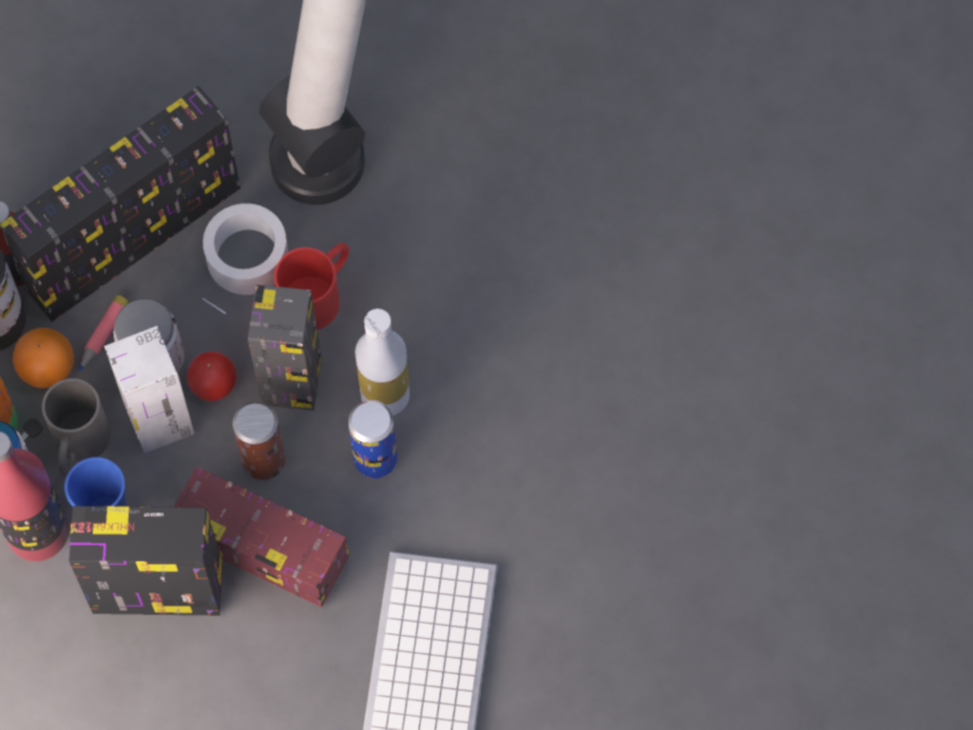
<question>Checking: how far is the box at pixel (150,389) from pixel (759,189)?</question>
<answer>0.83 meters</answer>
<question>Depth reading at pixel (759,189)?</question>
<answer>3.63 meters</answer>
<question>I want to know how far the mug at pixel (314,278) is from the camera.</question>
<answer>3.58 meters</answer>
<question>distance camera the can at pixel (372,439)</question>
<answer>3.36 meters</answer>
<question>Estimate, in the real 3D scene, the distance from the can at pixel (372,439) to the mug at pixel (314,278).</question>
<answer>0.30 meters</answer>
